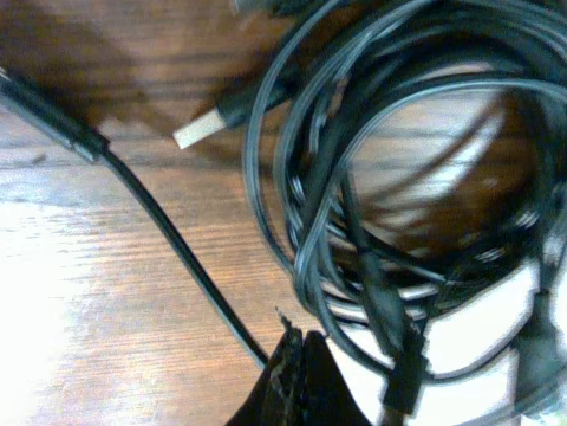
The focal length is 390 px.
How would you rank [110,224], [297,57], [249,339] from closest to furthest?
[297,57], [110,224], [249,339]

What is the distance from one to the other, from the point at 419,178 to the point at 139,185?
0.274ft

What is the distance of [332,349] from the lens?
0.508 ft

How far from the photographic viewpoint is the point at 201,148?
108mm

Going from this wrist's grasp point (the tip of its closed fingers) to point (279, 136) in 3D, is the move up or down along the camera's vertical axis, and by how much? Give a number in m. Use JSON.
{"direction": "up", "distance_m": 0.055}

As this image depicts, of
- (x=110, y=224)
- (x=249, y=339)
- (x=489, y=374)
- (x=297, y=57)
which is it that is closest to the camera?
(x=297, y=57)

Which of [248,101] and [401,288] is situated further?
[401,288]

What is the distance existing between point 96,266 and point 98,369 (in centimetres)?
5.0

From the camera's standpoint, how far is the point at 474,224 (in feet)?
0.418

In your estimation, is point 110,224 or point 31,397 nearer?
point 110,224

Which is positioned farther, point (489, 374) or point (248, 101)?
point (489, 374)

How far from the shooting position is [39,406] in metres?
0.159

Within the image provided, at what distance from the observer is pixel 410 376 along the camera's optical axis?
10.2 cm

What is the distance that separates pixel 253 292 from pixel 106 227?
5.2 cm

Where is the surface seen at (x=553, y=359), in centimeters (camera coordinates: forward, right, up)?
(10.6, 7.9, -4.3)

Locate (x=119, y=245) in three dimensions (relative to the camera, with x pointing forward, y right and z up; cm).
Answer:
(12.3, -5.1, -1.0)

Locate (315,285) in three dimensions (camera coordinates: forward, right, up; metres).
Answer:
(0.117, 0.010, -0.022)

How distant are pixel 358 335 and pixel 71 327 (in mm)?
102

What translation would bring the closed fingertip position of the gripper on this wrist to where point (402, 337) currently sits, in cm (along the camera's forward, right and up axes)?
(1.4, 2.9, -0.2)

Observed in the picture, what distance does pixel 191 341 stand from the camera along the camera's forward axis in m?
0.147

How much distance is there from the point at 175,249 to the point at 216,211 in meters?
0.018

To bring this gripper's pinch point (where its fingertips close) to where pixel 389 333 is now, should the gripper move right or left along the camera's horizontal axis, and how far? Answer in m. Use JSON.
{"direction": "right", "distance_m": 0.025}

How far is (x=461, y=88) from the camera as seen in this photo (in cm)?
9.4

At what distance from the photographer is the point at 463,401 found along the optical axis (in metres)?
0.184

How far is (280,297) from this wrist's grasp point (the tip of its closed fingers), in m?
0.045

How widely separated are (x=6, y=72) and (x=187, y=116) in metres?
0.042

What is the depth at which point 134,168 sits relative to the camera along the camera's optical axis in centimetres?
11.0
